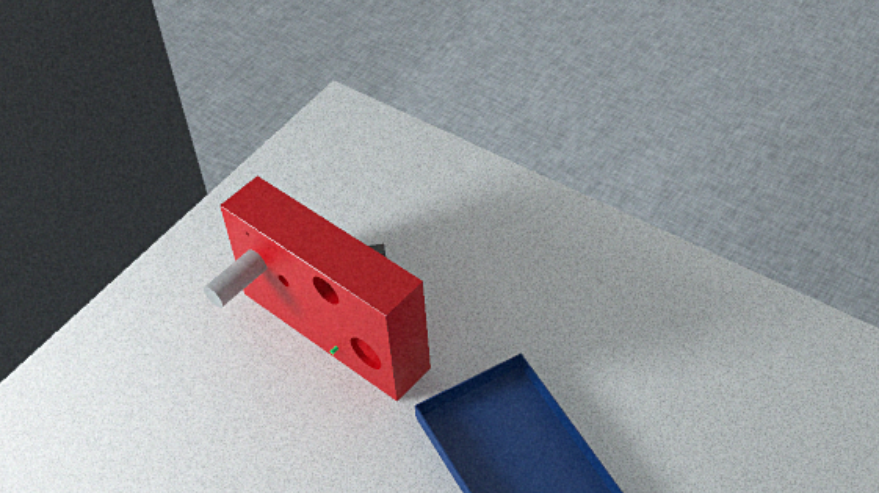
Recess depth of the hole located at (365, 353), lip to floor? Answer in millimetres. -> 7
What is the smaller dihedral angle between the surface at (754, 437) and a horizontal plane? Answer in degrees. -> 0
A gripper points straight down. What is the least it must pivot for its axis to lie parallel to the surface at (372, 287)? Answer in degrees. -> 90
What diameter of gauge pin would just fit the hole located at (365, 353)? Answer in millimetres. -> 40
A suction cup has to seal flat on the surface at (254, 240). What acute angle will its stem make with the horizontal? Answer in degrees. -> 1
